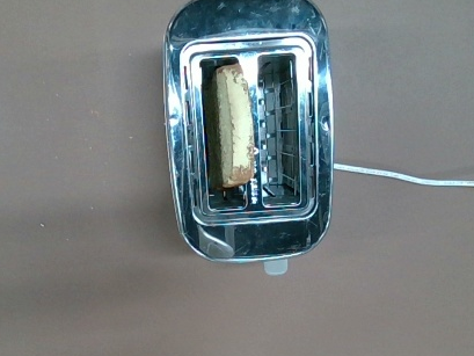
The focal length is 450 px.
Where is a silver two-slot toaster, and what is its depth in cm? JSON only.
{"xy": [281, 147], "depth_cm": 51.6}
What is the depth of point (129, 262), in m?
0.629
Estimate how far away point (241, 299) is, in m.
0.640
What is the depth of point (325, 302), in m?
0.641
